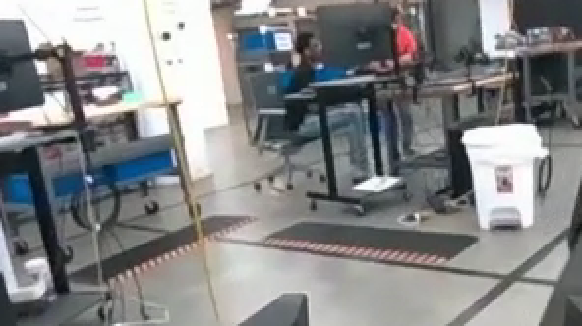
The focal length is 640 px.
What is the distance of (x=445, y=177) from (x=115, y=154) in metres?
2.370

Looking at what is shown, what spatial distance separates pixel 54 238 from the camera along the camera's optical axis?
331.4cm

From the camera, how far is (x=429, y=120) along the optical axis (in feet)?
17.212

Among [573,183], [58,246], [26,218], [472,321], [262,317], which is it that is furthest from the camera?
[573,183]

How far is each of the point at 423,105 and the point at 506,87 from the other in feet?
2.340

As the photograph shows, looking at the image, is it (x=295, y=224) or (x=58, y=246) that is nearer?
(x=58, y=246)

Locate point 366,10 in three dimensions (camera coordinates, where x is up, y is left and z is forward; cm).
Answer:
(103.4, -53.1, 439.9)

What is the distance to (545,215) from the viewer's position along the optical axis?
3789 mm

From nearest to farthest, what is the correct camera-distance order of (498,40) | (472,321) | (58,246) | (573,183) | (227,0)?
(472,321)
(58,246)
(573,183)
(498,40)
(227,0)

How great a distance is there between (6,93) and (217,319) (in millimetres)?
1367

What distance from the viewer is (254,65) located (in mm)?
6168

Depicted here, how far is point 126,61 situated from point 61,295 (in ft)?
9.023

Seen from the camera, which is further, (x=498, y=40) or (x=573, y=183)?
(x=498, y=40)

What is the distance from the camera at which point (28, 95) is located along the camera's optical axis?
3104 mm

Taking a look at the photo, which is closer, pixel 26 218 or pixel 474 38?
pixel 26 218

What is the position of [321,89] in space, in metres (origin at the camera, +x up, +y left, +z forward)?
(0.501, -0.226, 4.448)

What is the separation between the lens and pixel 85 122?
3.107 meters

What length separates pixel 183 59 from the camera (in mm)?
5870

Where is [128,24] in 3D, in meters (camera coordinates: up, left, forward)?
(1.135, 1.310, 5.596)

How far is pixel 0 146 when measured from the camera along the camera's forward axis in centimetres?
303.2

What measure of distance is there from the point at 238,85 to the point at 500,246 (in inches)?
139.98

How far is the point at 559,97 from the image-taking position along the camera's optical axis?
5497 millimetres

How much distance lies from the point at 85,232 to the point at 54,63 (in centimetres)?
98.4
